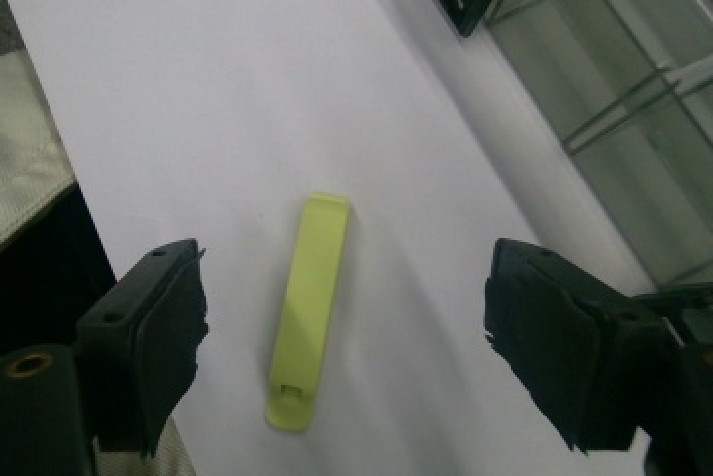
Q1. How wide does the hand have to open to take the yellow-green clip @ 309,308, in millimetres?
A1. approximately 13mm

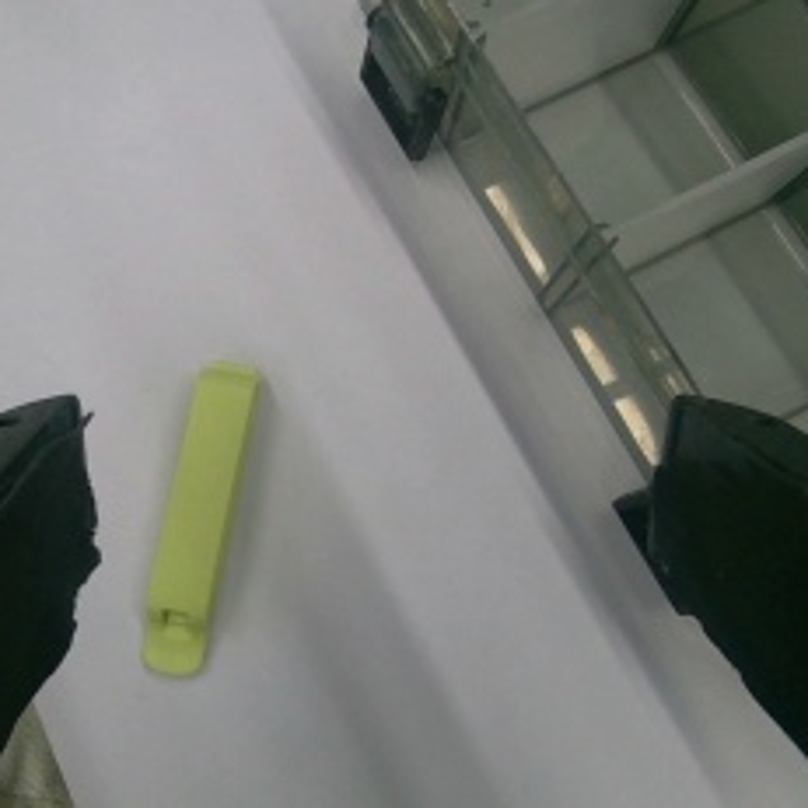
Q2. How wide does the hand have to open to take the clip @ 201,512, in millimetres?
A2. approximately 13mm

